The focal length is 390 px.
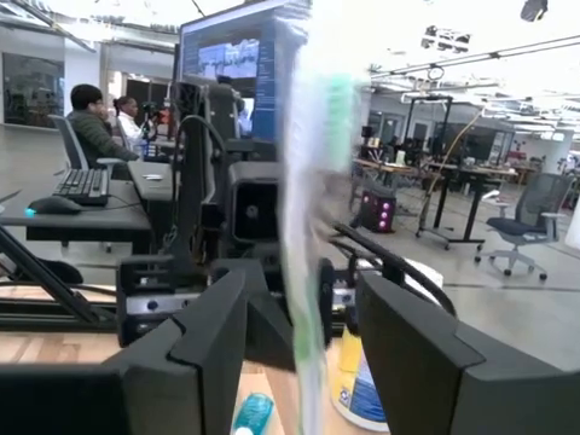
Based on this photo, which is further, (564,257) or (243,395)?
(564,257)

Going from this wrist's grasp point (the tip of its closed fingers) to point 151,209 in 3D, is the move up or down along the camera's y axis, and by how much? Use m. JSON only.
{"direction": "up", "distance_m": 0.040}

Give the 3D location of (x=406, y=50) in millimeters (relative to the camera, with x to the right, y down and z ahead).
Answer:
(1557, -2251, 5386)

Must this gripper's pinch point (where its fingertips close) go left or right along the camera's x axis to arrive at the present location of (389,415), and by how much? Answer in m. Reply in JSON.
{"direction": "right", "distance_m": 0.018}

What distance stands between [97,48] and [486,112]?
17.303ft

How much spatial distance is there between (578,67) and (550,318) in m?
3.69

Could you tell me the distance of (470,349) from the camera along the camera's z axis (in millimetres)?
65

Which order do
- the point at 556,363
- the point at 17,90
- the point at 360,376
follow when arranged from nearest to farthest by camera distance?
the point at 360,376 < the point at 556,363 < the point at 17,90

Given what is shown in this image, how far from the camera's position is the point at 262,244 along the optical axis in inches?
10.31

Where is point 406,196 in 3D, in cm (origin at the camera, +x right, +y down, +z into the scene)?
(174.0, -31.8, 603.7)

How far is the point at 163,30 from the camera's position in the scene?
16.075 ft

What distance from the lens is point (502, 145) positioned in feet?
17.59

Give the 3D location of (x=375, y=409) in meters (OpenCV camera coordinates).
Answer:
(0.109, 0.246, 0.510)

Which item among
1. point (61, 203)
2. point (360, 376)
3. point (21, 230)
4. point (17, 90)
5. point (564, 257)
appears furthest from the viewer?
point (564, 257)

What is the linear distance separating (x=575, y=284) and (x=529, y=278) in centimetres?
46.3

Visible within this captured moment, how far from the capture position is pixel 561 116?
5.46 m

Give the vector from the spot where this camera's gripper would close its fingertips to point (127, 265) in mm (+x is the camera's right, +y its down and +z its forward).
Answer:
(-98, 9, 112)

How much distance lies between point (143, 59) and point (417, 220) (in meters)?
4.36

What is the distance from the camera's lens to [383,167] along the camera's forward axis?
5.87 meters

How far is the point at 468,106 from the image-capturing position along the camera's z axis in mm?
5556

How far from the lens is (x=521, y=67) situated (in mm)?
5360

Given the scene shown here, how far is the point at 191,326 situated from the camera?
7.2cm

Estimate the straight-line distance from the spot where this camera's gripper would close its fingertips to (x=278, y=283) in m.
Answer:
0.14

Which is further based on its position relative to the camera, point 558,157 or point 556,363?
point 558,157

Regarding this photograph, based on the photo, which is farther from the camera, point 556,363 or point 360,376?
point 556,363

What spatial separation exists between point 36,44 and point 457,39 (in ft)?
17.86

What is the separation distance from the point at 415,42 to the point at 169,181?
510.2 cm
